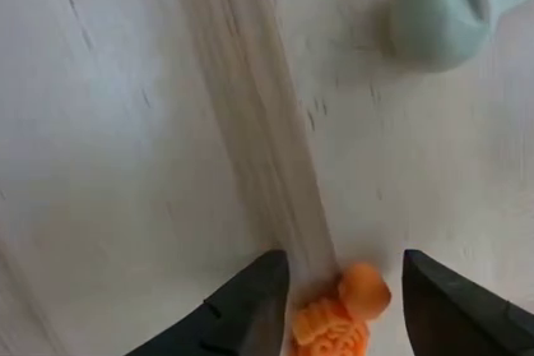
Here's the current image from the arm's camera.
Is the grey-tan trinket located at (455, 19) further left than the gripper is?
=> No.
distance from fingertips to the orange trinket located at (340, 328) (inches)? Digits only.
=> 0.7
